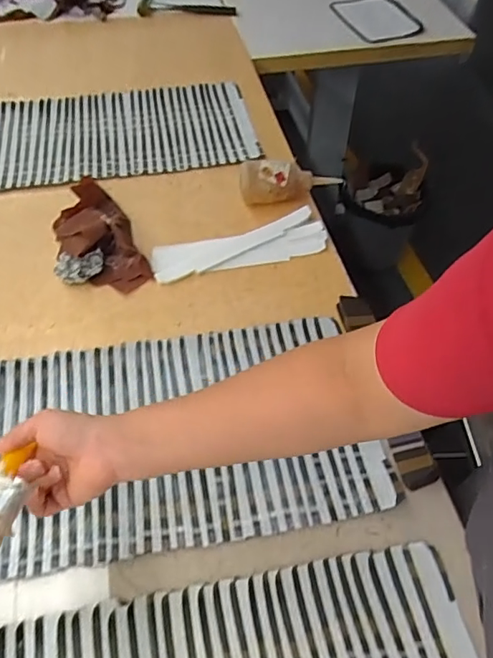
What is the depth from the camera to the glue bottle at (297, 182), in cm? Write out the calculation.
Edges: (240, 188), (341, 178)
Physical size parallel to the image plane: about 16.5 cm
Apparent size = sqrt((341 - 240)^2 + (188 - 178)^2) = 101 px
Focal length: about 520 px
Distance from the camera = focal length * physical size / apparent size = 520 * 16.5 / 101 = 85.0 cm
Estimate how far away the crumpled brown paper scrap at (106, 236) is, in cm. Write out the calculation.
Edges: (70, 188), (144, 284)
Physical size parallel to the image plane: about 18.5 cm
Apparent size = sqrt((144 - 70)^2 + (284 - 188)^2) = 121 px
Distance from the camera = focal length * physical size / apparent size = 520 * 18.5 / 121 = 79.5 cm
